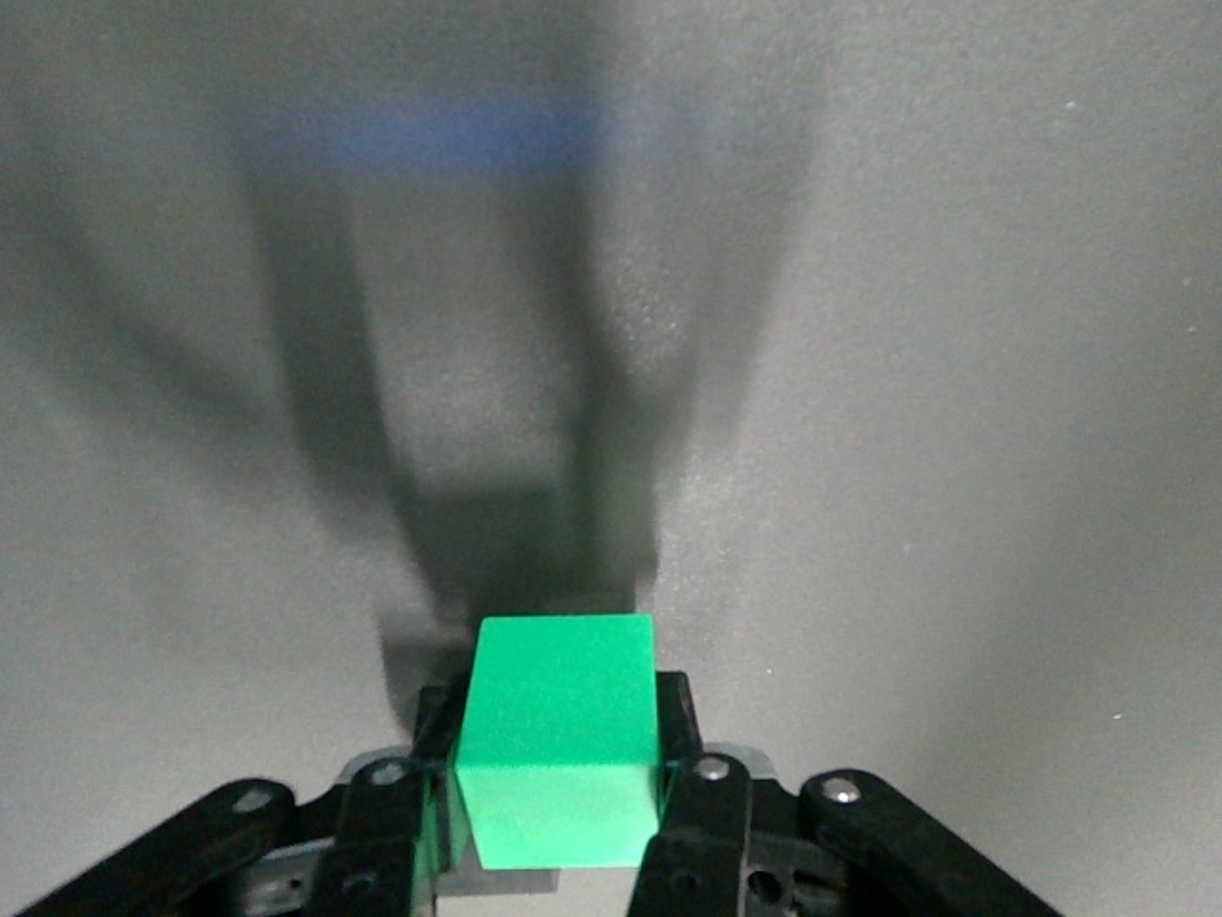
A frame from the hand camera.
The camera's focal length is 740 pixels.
Any idea how wide the green cube is? Reply in plain English.
About 3.5 centimetres across.
